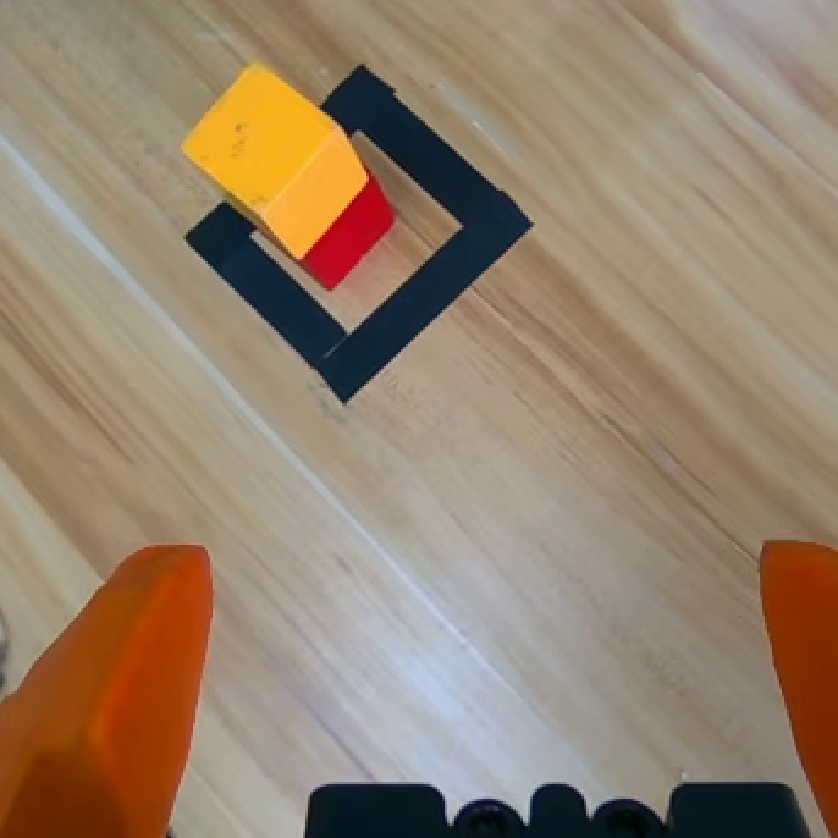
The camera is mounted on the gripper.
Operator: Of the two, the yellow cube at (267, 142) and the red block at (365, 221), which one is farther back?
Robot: Farther: the red block
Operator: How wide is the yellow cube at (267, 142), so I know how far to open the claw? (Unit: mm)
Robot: I'd say 54mm.
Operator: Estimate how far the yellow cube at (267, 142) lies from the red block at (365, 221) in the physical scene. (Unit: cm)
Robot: approx 6cm
